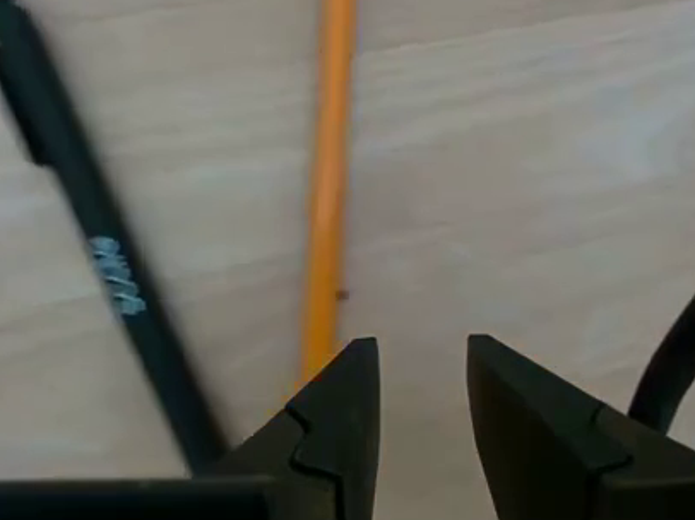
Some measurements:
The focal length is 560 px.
Pick the item nearer the photo's right edge: the black pen near (38, 100) or the orange pencil near (338, 23)?
A: the black pen
B: the orange pencil
Answer:
B
If the black pen near (38, 100) were turned to face toward the orange pencil near (338, 23), which way would it face in the image, left or right?
A: right
B: left
Answer:
A
